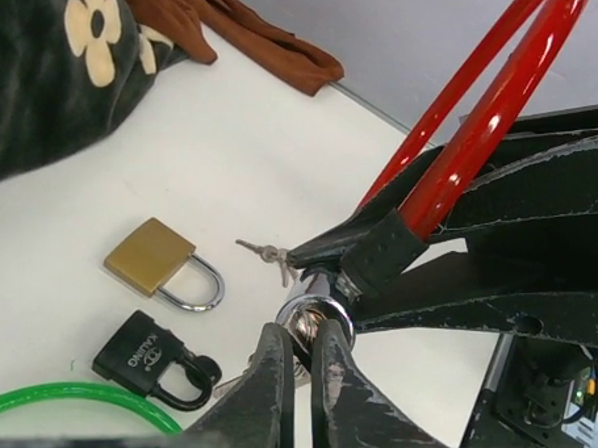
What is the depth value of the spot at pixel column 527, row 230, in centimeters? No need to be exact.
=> Roughly 20 cm
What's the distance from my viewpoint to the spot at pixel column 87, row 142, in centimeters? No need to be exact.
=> Roughly 56 cm
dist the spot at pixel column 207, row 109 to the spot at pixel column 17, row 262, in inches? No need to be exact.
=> Roughly 11 in
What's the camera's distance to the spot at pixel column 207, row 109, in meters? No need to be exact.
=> Roughly 0.67 m
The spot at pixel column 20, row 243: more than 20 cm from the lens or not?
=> Yes
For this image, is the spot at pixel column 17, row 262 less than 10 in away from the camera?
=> No
